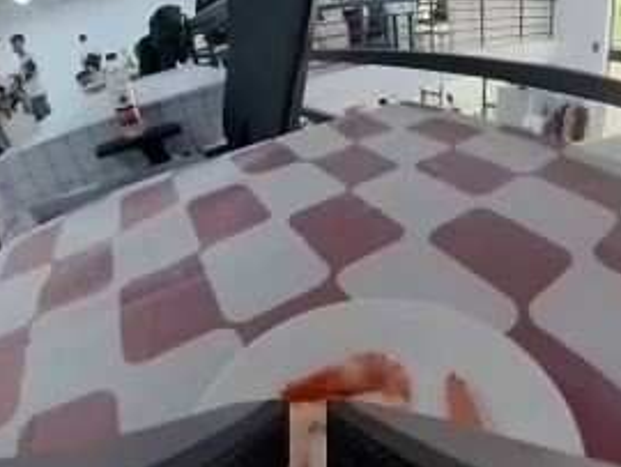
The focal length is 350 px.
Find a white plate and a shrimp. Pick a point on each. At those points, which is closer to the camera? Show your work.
White plate: pixel (520, 403), depth ≈ 11.7 cm
Shrimp: pixel (382, 376), depth ≈ 14.3 cm
Compare the depths: 11.7 < 14.3
Closer: white plate
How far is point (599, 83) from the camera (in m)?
0.316
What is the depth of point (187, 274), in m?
0.238
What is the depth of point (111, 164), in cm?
91.2
